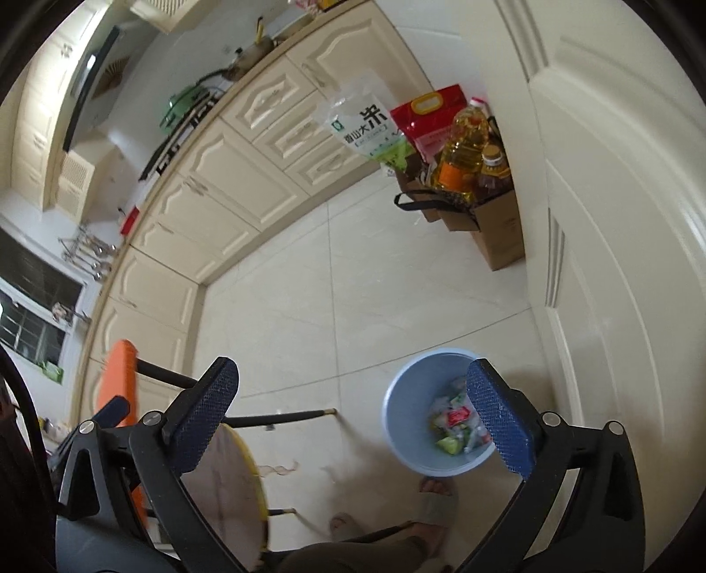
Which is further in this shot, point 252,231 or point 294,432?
point 252,231

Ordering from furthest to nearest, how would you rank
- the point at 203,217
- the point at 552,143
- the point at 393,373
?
the point at 203,217 → the point at 393,373 → the point at 552,143

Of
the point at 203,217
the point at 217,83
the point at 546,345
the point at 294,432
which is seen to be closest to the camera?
the point at 546,345

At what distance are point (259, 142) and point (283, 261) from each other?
631 mm

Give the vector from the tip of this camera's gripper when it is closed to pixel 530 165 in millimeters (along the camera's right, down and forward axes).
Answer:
(189, -162, 91)

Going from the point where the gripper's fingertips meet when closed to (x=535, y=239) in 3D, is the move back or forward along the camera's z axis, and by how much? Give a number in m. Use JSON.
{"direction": "forward", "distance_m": 0.205}

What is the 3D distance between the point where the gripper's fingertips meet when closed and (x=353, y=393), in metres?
0.792

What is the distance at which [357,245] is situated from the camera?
1.141 metres

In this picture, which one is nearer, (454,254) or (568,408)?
(568,408)

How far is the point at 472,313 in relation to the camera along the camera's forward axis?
2.430ft

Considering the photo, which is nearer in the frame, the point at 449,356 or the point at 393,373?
the point at 449,356

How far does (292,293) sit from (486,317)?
85.8cm

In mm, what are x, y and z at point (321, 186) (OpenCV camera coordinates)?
(-148, -511, 1332)

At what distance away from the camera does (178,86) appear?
3.583ft

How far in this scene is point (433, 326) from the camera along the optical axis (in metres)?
0.799

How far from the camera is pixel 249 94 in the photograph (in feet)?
2.885

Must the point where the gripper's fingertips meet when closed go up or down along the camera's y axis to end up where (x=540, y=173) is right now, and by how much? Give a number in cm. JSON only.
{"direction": "up", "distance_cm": 14.5}

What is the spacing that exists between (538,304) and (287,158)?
3.883 feet

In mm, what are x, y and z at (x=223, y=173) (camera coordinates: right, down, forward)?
(-641, -567, 1181)

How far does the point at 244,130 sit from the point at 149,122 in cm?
101.1

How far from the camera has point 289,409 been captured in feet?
3.178

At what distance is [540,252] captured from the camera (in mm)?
332

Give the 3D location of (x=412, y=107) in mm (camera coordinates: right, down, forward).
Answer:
(186, -532, 673)

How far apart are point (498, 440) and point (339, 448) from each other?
33.71 inches

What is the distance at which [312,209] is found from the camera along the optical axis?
4.759 ft

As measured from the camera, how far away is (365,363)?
2.877 ft

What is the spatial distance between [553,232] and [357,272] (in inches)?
34.06
